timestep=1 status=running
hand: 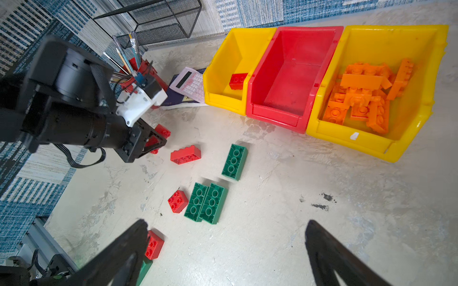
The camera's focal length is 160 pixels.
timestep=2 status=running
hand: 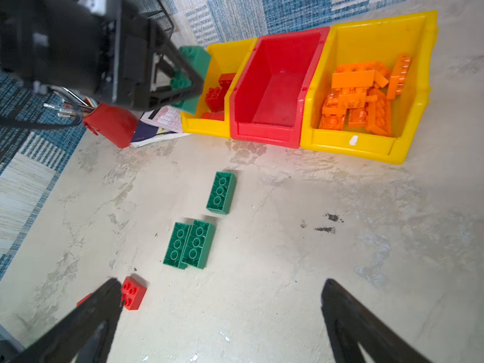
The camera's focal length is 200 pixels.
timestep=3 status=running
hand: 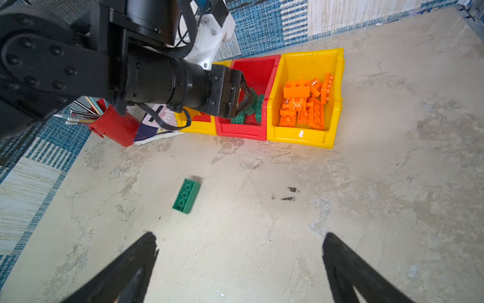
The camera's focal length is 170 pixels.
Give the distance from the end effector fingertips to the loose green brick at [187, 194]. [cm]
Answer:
28.7 centimeters.
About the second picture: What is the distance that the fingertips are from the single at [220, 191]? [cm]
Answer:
25.2 centimeters.
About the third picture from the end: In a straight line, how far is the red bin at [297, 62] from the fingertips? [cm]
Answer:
39.1 centimeters.
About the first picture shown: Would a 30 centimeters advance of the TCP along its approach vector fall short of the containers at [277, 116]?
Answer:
Nope.
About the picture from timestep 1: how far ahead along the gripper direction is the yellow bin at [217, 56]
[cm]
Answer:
36.1 centimeters.
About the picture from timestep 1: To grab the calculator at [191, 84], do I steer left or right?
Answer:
Left.
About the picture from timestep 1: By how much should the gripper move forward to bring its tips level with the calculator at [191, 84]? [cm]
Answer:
41.8 centimeters.
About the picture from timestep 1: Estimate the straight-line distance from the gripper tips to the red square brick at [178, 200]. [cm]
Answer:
26.8 centimeters.
